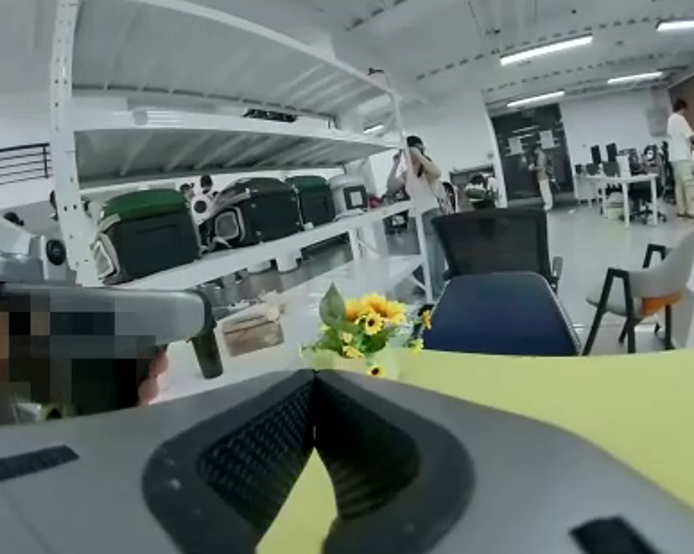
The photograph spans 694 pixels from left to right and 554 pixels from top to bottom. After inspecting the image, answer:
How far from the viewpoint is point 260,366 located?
2.780 ft

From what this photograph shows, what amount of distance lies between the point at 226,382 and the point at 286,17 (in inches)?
99.17

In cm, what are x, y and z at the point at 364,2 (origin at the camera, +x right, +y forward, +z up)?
(24.9, 177.5, 251.0)

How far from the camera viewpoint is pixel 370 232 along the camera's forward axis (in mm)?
2285

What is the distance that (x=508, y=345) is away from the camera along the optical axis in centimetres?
70.2

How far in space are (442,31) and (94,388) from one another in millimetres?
3971

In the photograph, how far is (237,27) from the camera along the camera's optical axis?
692mm

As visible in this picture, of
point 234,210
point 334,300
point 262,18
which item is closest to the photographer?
point 334,300

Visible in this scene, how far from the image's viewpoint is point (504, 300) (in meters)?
0.75

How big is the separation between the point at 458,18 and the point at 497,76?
238.6cm

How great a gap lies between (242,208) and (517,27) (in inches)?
161.96

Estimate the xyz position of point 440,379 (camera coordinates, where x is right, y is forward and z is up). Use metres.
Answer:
(0.176, 0.498, -0.194)

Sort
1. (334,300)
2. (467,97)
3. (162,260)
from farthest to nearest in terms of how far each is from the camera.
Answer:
(467,97)
(162,260)
(334,300)

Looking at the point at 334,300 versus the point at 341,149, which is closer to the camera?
the point at 334,300

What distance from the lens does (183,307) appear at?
0.395 feet

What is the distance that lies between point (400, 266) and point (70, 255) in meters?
1.76

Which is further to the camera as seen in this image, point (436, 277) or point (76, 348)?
point (436, 277)

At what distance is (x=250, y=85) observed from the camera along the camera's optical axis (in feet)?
3.90

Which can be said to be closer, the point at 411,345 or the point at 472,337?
the point at 411,345

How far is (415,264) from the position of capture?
188.9cm

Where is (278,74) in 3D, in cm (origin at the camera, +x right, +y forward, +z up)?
(-33.9, 115.5, 106.3)

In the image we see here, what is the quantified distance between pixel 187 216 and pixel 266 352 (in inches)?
21.28

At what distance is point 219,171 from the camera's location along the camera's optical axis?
4.220 ft
